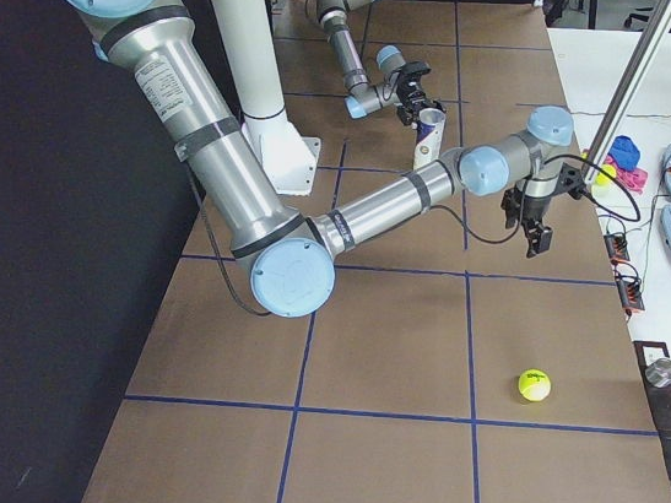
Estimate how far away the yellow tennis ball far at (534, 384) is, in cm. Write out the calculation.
Edge pixels: (518, 384), (550, 384)
Real size ~ 6.8 cm
Apparent size = 550 - 518 = 32 px
Focal length ~ 450 px
Distance = focal length * real size / apparent size = 450 * 6.8 / 32 = 95.6 cm
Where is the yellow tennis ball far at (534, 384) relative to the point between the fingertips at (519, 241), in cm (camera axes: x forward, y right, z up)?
-1.3, 2.8, -31.7
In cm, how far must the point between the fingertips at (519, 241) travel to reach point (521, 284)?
23.9
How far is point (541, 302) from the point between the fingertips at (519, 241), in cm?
25.2
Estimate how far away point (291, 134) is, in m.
1.367
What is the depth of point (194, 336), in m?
1.125
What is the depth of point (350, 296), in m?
1.193
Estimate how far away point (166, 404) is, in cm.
102.8
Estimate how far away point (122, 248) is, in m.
1.136
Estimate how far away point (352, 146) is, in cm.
153.7
